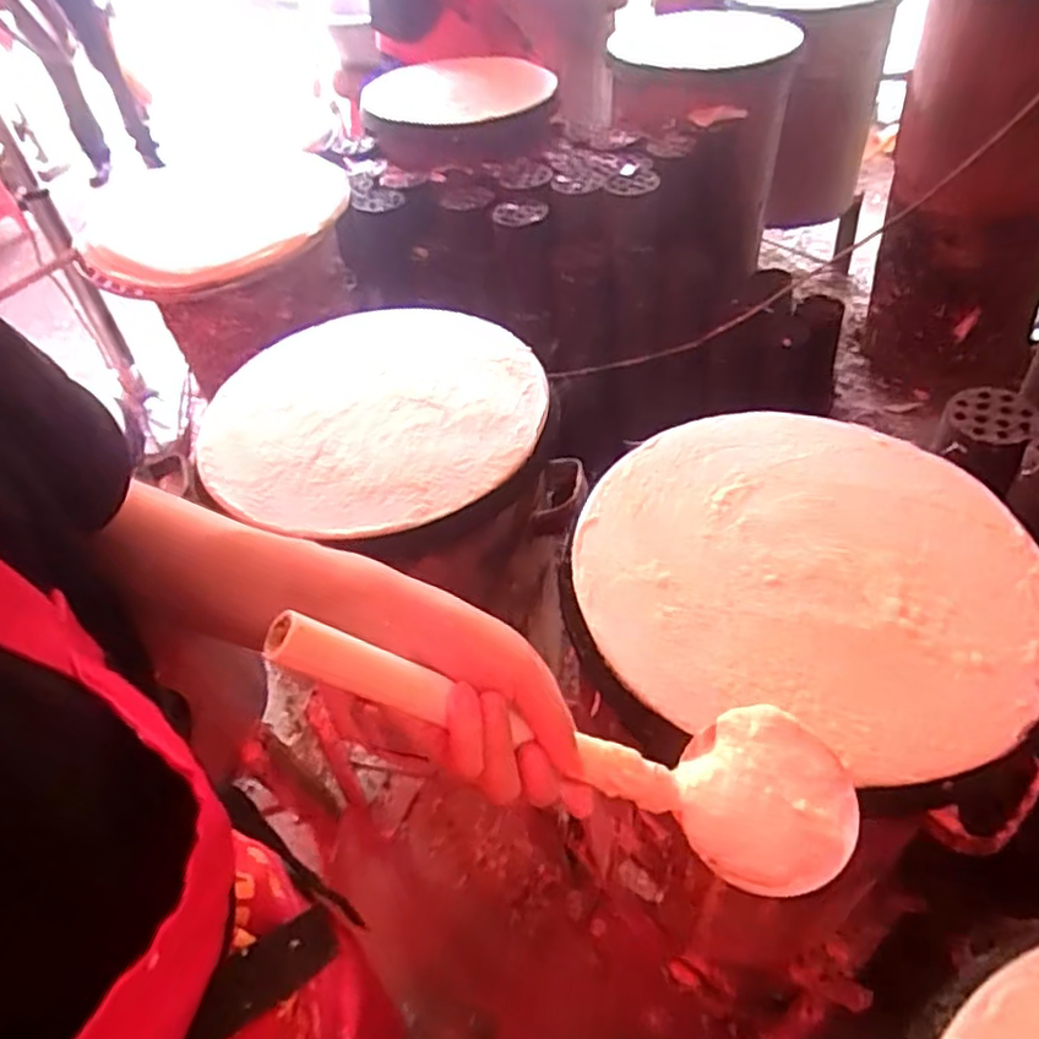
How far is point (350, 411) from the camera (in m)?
0.794
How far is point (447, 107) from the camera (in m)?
1.409
